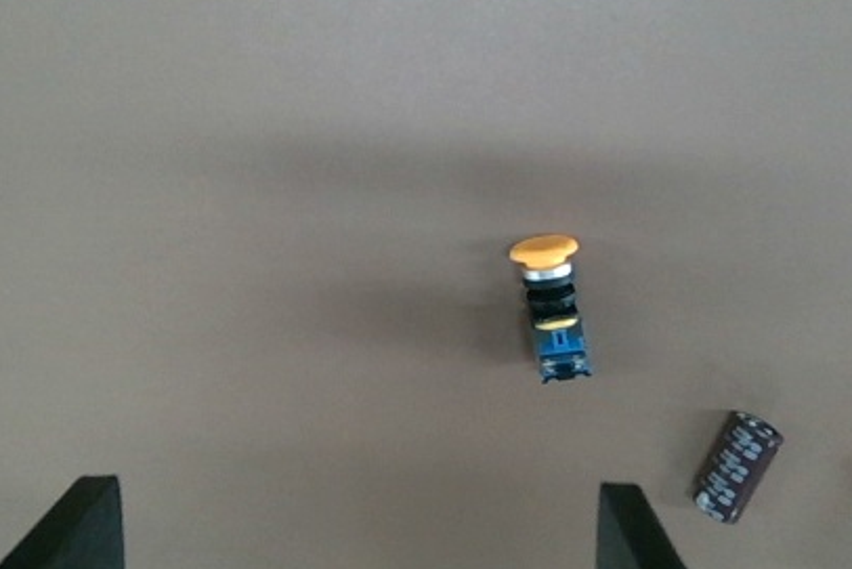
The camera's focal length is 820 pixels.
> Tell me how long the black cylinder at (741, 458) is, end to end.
Roughly 66 mm at its longest.
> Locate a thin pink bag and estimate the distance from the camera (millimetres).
I don't see a thin pink bag.
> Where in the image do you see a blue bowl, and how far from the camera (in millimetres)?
I don't see any blue bowl in this image.
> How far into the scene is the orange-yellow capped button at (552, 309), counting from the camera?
I'd estimate 460 mm.
